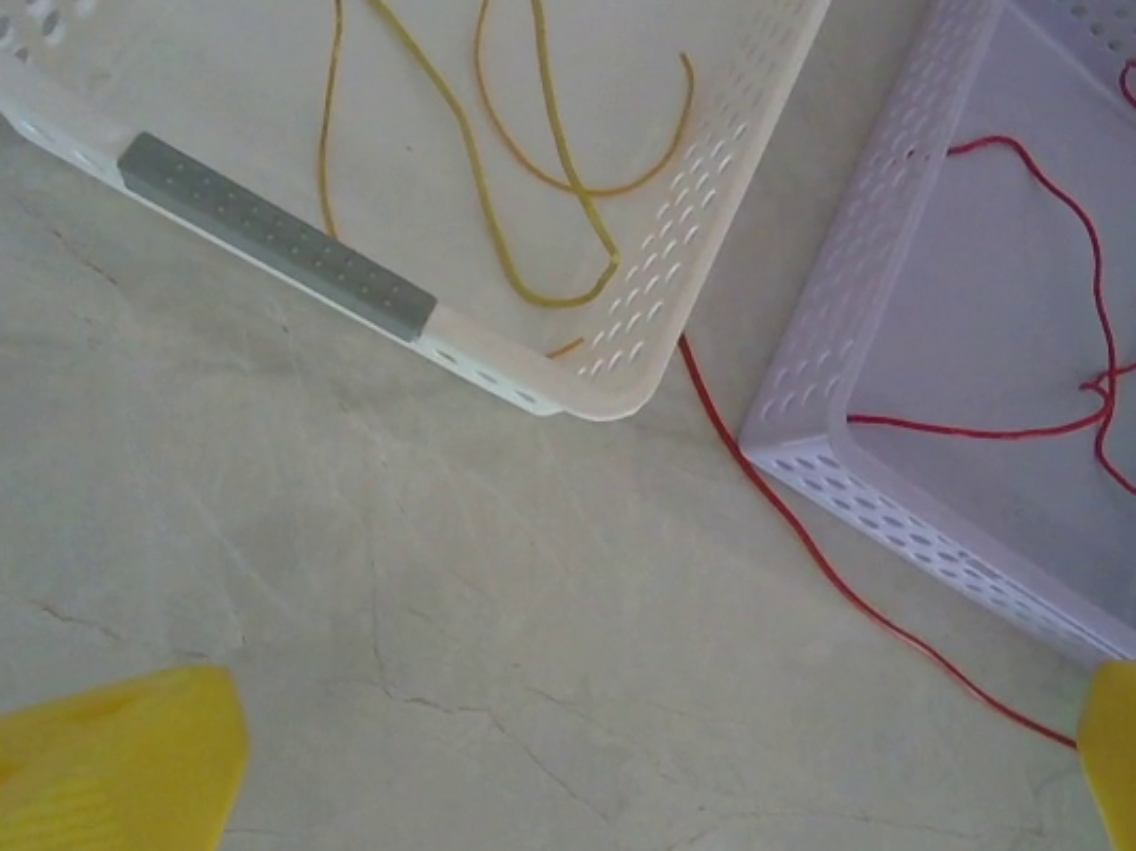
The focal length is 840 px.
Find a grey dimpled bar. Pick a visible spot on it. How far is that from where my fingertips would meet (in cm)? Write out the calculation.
Where the fingertips would meet: at (660, 708), depth ≈ 9.3 cm
Grey dimpled bar: at (158, 171), depth ≈ 19.8 cm
Ahead = object depth − fingertip depth = 19.8 − 9.3 = 10.5 cm
Right of the fingertips ≈ -11.9 cm
Down from the fingertips ≈ -8.8 cm
Total distance = √(ahead² + right² + down²) = √(10.5² + (-11.9)² + (-8.8)²) = 18.1 cm
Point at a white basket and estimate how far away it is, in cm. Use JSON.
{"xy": [158, 5], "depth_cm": 27.6}
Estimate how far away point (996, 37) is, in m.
0.444
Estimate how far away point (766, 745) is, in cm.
32.6
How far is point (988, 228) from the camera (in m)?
0.418
